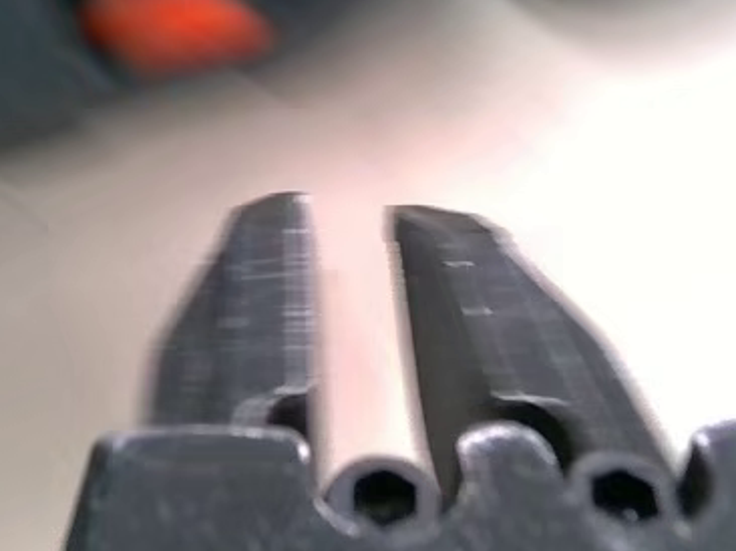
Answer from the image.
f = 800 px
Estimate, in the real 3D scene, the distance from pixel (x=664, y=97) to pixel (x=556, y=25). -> 25 mm
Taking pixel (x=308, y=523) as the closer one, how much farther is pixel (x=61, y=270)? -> 71 mm
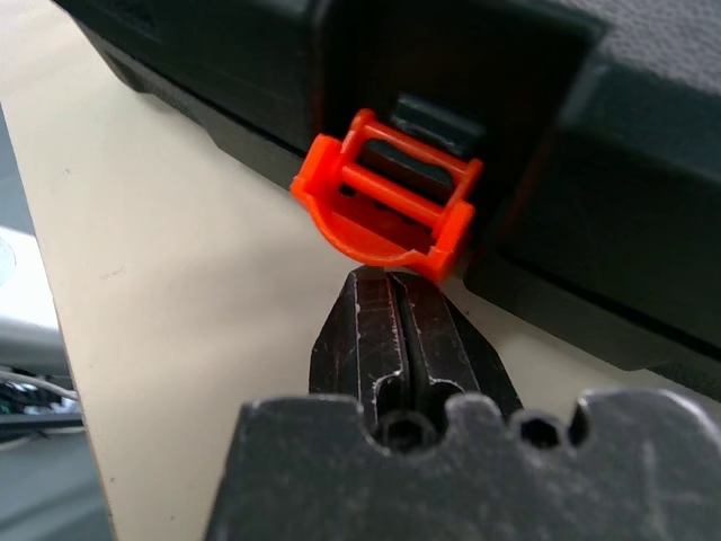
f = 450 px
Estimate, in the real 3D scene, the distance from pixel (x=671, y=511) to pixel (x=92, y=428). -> 106 mm
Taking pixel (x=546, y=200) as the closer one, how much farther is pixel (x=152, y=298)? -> 47 mm
